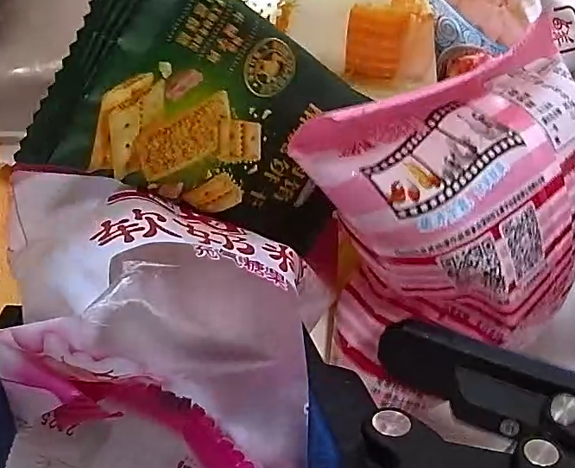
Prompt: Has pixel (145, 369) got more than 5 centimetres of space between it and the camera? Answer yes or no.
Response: Yes.

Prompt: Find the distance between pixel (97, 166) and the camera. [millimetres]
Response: 92 millimetres.

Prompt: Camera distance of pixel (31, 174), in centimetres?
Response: 8.9 centimetres.

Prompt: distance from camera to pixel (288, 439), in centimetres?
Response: 9.3 centimetres.

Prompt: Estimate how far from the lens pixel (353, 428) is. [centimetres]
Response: 8.5 centimetres.

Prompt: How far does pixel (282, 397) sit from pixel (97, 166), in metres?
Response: 0.054 metres.

